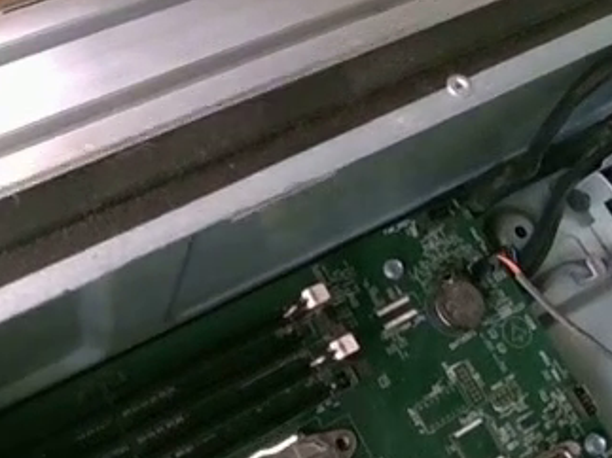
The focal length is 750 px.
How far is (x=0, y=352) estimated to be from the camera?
20.2 cm

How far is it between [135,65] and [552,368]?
21.4 centimetres

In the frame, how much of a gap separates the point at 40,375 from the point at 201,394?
0.055m

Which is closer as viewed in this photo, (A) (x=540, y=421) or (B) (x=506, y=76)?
(B) (x=506, y=76)

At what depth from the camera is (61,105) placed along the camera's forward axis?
0.309m

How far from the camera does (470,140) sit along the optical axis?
0.842ft

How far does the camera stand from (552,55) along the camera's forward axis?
15.8cm

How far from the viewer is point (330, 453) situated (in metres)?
0.263

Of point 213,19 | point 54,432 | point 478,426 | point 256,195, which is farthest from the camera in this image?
point 213,19

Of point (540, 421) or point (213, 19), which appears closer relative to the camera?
point (540, 421)

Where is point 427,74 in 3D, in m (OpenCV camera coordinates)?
(0.023, -0.030, 0.148)

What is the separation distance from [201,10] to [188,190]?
235 mm

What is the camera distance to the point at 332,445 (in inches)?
10.50

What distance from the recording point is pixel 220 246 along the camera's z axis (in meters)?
0.208

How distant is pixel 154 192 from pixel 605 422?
9.96 inches

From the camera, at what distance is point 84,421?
24.9cm

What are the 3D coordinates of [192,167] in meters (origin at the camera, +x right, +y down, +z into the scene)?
(-0.020, -0.011, 0.128)

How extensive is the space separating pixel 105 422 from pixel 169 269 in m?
0.078

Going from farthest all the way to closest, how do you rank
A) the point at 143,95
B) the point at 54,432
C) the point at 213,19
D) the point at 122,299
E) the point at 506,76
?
the point at 213,19, the point at 143,95, the point at 54,432, the point at 122,299, the point at 506,76

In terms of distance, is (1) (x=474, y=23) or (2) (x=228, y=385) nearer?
(1) (x=474, y=23)

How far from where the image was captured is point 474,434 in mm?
283

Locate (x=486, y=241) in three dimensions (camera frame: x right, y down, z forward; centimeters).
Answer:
(7.4, 0.5, 31.6)

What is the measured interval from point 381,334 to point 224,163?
6.70 inches
